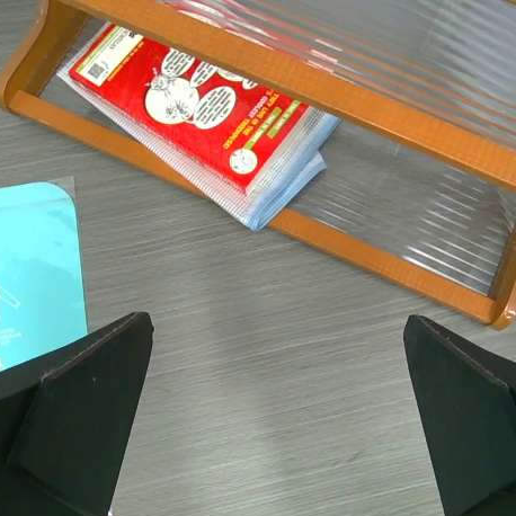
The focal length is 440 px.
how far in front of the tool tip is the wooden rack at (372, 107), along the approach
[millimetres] 156 mm.
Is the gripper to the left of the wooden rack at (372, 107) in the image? yes
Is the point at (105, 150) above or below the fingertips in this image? Above.
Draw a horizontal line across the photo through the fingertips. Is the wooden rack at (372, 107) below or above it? Above.
